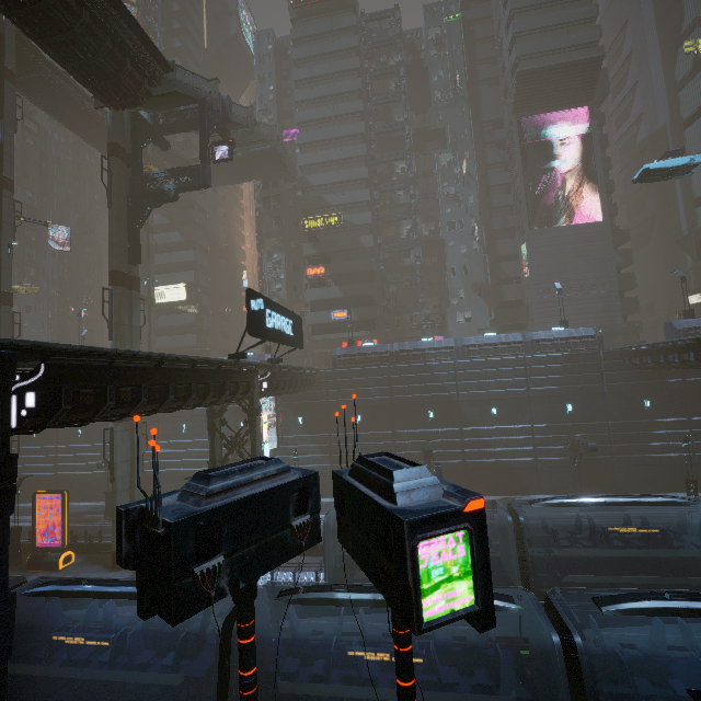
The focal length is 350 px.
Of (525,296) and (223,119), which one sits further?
(525,296)

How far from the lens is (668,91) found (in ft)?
179

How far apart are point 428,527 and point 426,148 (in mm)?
54002

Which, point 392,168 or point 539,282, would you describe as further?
point 392,168

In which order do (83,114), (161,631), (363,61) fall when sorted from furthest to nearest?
1. (363,61)
2. (83,114)
3. (161,631)

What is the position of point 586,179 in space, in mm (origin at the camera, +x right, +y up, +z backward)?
(30242, 21962, -44906)

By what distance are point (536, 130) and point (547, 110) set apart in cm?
1865

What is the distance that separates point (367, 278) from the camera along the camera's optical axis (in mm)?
43719

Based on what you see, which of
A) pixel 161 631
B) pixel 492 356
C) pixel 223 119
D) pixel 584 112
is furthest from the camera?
pixel 584 112

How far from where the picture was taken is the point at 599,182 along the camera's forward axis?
41.4m

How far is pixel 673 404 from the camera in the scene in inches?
1141

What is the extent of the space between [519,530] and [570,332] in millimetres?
22641

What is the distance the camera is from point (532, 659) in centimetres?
977

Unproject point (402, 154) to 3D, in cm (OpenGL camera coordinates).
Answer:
(667, 2505, -4491)

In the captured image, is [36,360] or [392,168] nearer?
[36,360]

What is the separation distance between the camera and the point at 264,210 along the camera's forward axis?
157ft

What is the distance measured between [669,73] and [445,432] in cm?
6830

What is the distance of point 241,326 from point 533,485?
166ft

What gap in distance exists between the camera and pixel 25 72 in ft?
107

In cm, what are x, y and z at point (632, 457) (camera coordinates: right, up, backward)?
(2331, -883, -2897)

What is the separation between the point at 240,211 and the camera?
65.9 metres

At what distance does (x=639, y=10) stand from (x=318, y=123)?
61.3 metres

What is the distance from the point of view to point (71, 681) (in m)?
11.9
